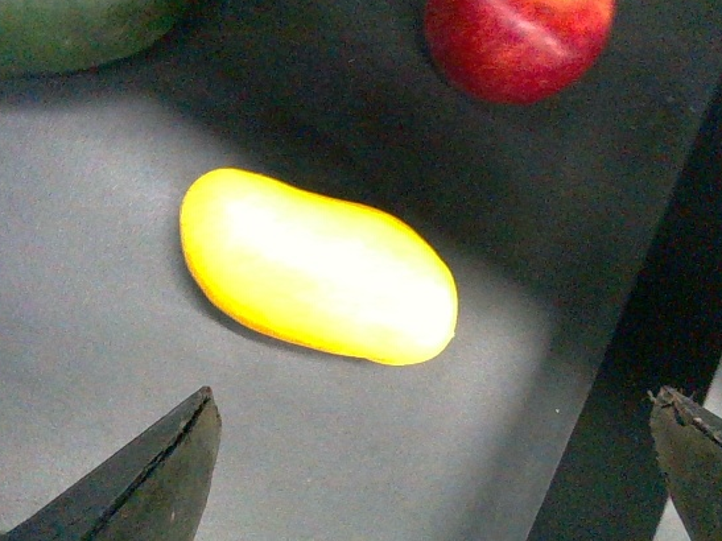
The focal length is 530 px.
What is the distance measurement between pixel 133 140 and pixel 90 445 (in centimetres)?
12.8

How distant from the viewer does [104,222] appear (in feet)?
0.729

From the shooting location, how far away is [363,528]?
244 millimetres

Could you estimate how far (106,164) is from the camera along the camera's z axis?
22.3 centimetres

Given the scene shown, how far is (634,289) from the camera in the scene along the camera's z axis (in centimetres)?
27.9

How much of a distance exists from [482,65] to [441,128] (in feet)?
0.147

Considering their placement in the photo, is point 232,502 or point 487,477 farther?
point 487,477

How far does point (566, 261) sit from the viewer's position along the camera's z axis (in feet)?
0.929

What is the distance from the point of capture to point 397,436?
25.1 cm

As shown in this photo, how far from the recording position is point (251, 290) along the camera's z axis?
19.6 cm

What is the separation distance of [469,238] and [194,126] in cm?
14.0

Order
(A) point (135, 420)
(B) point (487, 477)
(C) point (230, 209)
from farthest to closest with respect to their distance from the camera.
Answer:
1. (B) point (487, 477)
2. (A) point (135, 420)
3. (C) point (230, 209)

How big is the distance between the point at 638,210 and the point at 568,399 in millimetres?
117

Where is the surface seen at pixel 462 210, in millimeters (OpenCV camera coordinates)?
(52, -30, 266)

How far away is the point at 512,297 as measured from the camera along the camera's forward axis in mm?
272

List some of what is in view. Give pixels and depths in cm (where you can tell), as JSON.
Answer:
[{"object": "black frame bar", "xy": [646, 358]}, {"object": "yellow-orange mango", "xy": [317, 268], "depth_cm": 19.4}, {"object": "red apple", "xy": [520, 20], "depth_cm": 20.8}, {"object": "dark-green fruit", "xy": [52, 5], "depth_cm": 17.8}]

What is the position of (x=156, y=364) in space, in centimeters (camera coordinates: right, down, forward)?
(-8.6, 4.0, 22.4)

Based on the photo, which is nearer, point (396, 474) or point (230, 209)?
point (230, 209)
